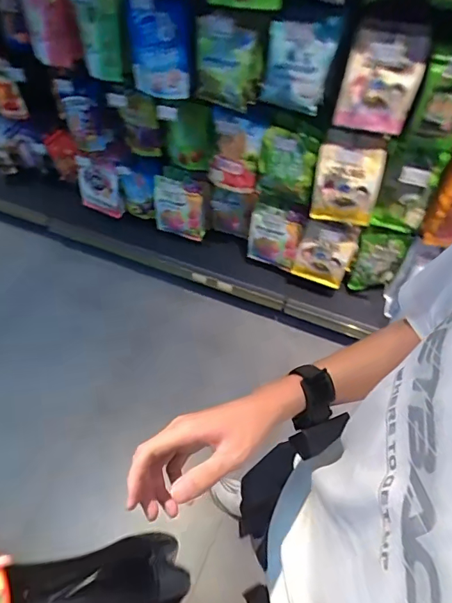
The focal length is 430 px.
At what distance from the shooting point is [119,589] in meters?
0.278

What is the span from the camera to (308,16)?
1.033 metres

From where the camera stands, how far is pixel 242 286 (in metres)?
1.833

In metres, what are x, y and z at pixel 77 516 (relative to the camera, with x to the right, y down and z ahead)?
(-0.675, 0.974, 1.969)

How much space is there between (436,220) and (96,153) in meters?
1.257

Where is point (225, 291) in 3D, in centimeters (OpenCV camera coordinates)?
(-0.1, -4.2, 184.1)

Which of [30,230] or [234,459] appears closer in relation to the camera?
[234,459]

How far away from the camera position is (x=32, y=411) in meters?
2.097

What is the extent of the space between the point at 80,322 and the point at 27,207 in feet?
2.009

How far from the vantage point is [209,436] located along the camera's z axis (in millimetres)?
402

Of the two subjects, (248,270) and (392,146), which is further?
(248,270)

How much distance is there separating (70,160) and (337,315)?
132.0 cm

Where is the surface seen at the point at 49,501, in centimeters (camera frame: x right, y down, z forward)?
(-79.9, 90.6, 196.6)

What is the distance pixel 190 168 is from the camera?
160.2 centimetres

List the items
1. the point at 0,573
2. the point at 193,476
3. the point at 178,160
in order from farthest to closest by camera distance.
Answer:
the point at 178,160 → the point at 193,476 → the point at 0,573

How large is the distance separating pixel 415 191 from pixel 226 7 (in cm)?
78.4

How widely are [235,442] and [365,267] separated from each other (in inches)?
53.88

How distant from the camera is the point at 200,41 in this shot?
45.27 inches

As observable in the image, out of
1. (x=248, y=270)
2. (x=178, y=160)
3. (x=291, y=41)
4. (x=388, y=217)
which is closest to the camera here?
(x=291, y=41)

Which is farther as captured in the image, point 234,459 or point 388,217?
point 388,217

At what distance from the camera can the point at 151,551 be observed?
0.303m

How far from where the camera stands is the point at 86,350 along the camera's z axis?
2043mm

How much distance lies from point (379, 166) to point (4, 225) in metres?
1.867
